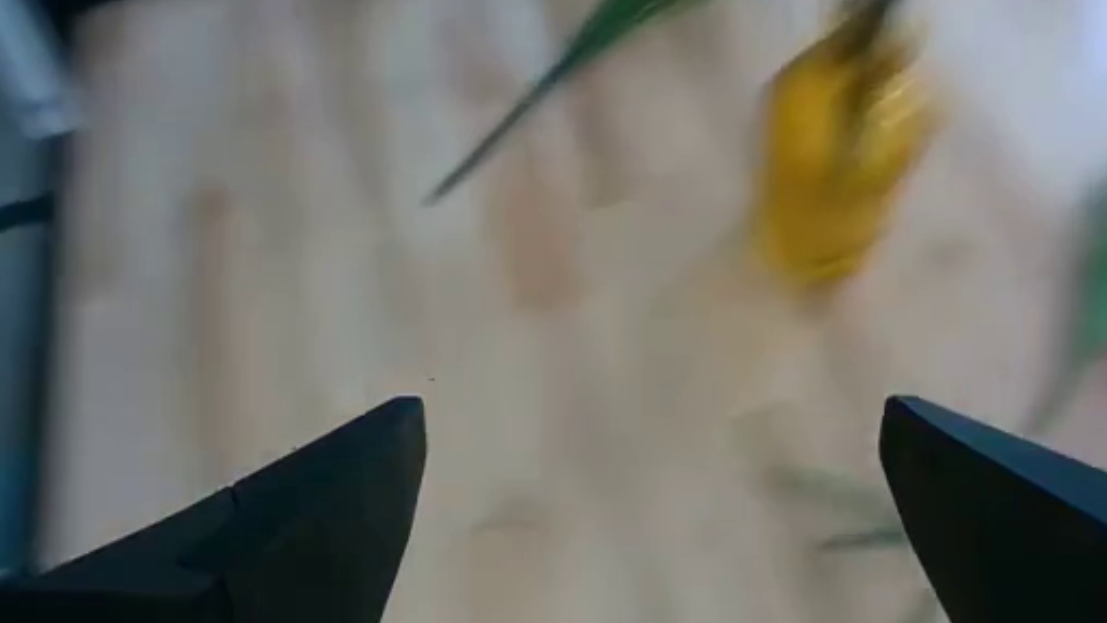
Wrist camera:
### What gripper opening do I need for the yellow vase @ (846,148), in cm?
Around 6 centimetres, I'd say.

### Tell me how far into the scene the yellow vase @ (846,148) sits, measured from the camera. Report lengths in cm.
About 26 centimetres.

